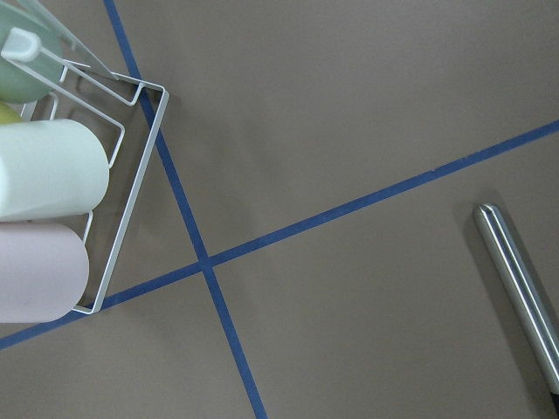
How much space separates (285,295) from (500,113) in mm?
268

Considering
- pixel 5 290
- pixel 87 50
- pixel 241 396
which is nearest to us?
pixel 5 290

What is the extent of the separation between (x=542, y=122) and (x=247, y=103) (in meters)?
0.284

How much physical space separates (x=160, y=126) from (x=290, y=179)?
0.138m

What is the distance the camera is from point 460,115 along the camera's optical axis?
1.278 feet

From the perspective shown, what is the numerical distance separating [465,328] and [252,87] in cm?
30.3

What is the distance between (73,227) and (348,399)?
0.304m

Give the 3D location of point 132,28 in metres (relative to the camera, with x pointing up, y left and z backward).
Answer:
(0.186, 0.149, -0.410)

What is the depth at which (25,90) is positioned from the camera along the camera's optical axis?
1.025ft

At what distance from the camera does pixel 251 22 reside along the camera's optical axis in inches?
15.99

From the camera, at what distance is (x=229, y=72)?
40.2 cm

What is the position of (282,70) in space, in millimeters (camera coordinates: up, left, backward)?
(140, -3, -400)

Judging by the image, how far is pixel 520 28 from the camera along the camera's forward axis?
1.299 ft

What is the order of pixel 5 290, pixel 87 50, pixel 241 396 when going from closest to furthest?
1. pixel 5 290
2. pixel 87 50
3. pixel 241 396

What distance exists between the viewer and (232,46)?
40.5 centimetres

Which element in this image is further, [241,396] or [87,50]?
[241,396]

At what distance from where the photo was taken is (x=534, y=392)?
14.29 inches

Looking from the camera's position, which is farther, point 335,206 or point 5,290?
point 335,206

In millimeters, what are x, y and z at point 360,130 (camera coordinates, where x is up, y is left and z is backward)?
(79, -77, -392)

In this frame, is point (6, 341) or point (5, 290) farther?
point (6, 341)

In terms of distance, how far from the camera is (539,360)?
1.168 feet

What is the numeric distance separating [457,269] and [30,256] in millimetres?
346

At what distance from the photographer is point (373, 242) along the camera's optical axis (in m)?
0.381
